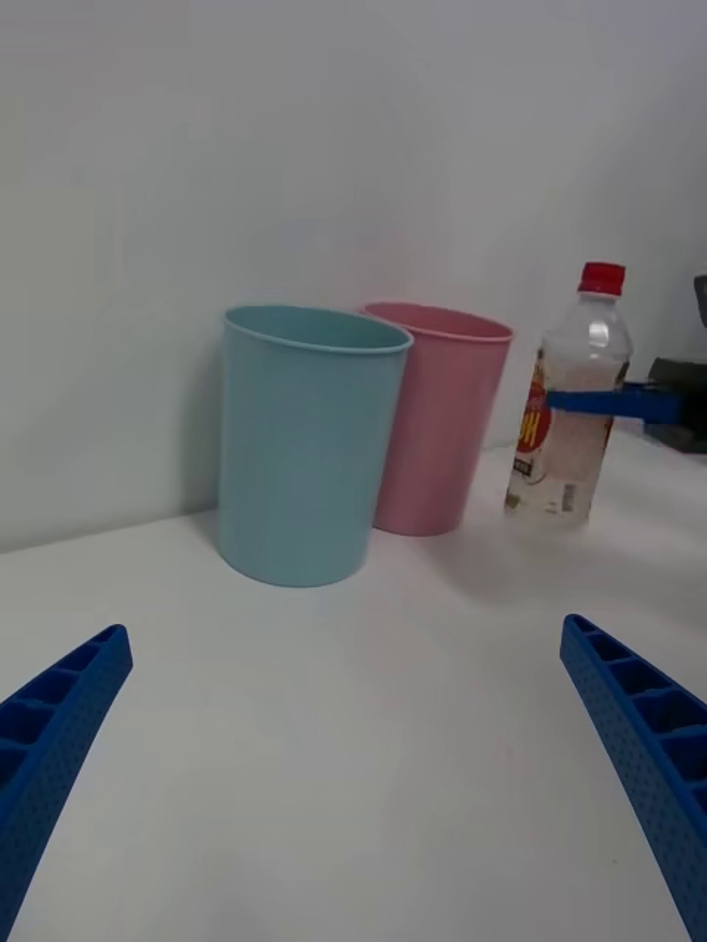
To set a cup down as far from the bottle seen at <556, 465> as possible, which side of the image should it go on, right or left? Left.
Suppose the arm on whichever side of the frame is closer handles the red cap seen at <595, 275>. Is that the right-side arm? Yes.
